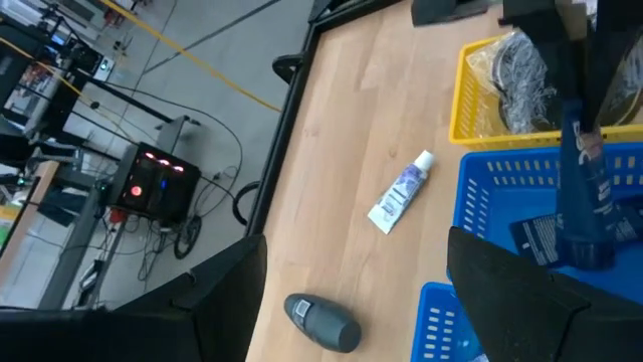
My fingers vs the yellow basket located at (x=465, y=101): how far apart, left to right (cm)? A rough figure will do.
right 13 centimetres
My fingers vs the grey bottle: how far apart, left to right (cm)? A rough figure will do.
left 1 centimetre
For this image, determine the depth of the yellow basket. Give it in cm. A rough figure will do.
32 centimetres
